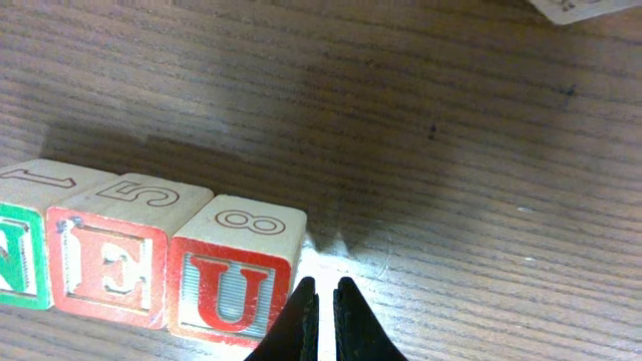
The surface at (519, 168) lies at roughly 9.7 cm from the camera.
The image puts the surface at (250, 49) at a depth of 9.2 cm.
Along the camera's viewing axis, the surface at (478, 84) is 9.0 cm out.
